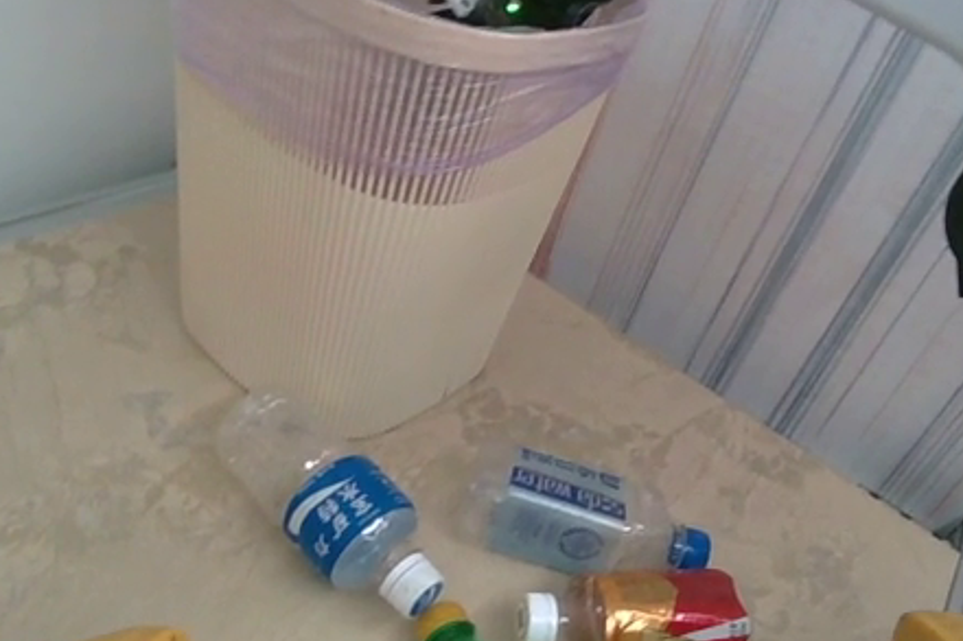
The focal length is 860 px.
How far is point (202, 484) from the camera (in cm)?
52.3
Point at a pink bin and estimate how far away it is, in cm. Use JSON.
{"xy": [362, 241], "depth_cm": 47.1}
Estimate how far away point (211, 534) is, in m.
0.497
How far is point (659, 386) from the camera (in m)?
0.743
